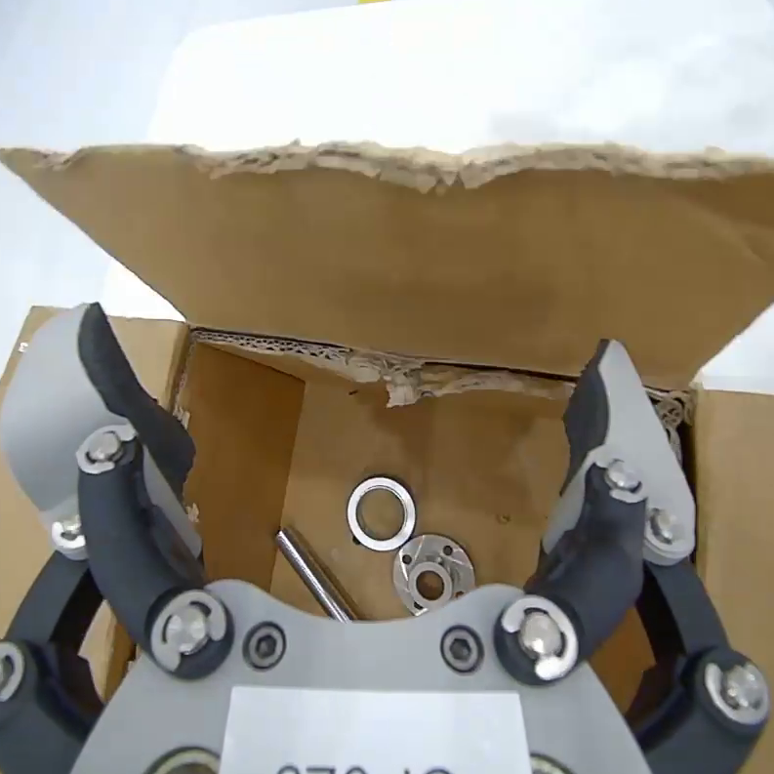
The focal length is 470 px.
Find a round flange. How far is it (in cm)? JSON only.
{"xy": [435, 574], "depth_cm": 32.6}
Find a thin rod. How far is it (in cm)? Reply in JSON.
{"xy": [311, 578], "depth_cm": 34.3}
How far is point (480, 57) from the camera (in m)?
0.424
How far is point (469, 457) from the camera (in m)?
0.338
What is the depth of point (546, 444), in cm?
32.6
